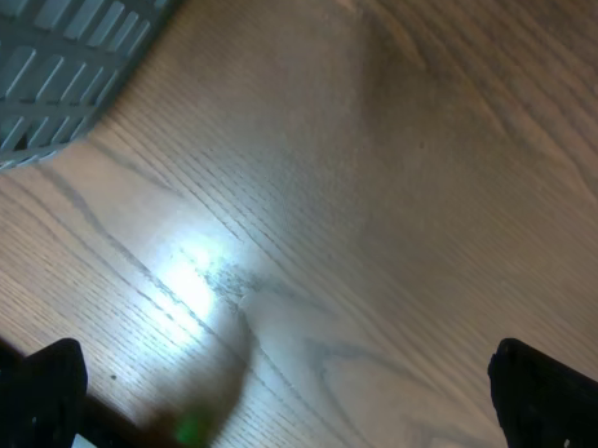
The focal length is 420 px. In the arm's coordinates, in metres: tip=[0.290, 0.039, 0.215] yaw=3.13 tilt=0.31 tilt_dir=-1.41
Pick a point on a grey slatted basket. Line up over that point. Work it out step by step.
Grey slatted basket: at (3, 60)
Spot straight below the gripper: (298, 216)
Error right in the picture: about -0.116 m
Error up in the picture: about 0.084 m
Picture right, in the arm's axes = (cos(yaw), sin(yaw)) = (cos(3.13), sin(3.13)) = (-1.000, 0.012)
Picture up, in the arm's axes = (-sin(yaw), cos(yaw)) = (-0.012, -1.000)
Move = error right * picture right + error up * picture up = -0.116 * (-1.000, 0.012) + 0.084 * (-0.012, -1.000) = (0.115, -0.085) m
Goal = tip + move = (0.290, 0.039) + (0.115, -0.085) = (0.405, -0.046) m
Length of the move = sqrt(0.115^2 + (-0.085)^2) = 0.143 m
Lined up already (within 0.02 m)? 0.143 >= 0.02, so no
